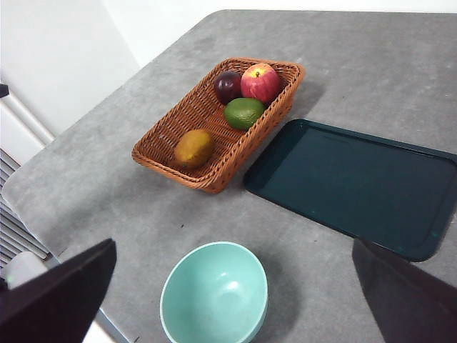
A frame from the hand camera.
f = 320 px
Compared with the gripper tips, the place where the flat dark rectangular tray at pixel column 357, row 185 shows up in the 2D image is higher.
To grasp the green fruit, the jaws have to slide right.
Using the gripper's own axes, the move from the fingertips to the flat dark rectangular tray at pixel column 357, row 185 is 16.5cm to the right, 10.3cm down and 29.3cm forward.
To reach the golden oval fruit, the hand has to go left.
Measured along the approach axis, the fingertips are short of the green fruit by 41.6cm.
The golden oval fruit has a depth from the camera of 51.0cm.
